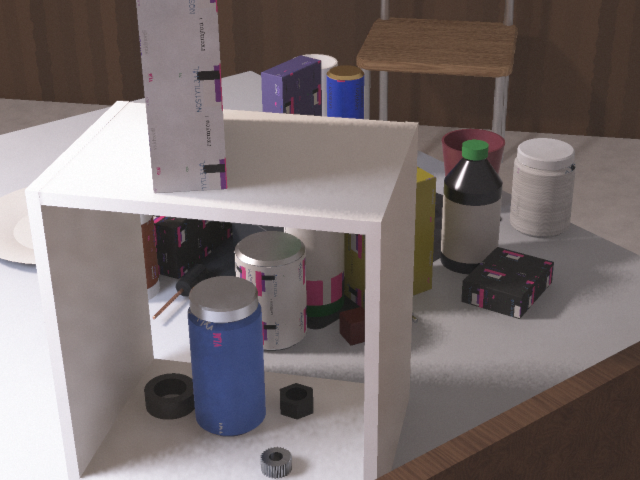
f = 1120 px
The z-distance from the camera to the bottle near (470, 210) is 1.30 meters.
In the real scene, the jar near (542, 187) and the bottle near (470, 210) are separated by 0.13 meters, point to point.
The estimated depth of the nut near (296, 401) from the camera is 1.07 meters.
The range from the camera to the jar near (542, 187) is 1.38 meters.
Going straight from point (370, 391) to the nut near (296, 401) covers 0.20 meters.
